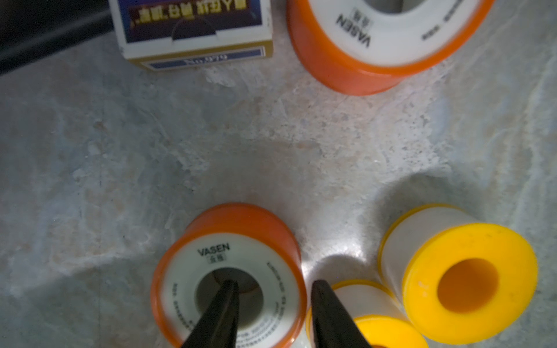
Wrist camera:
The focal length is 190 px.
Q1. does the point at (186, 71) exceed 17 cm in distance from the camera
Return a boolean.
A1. False

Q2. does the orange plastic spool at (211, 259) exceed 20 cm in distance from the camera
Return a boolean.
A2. False

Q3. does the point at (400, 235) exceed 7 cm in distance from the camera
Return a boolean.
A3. True

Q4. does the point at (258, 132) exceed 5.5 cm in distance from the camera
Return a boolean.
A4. True

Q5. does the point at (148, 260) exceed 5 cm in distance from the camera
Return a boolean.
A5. True

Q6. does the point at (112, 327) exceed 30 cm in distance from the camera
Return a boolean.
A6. False

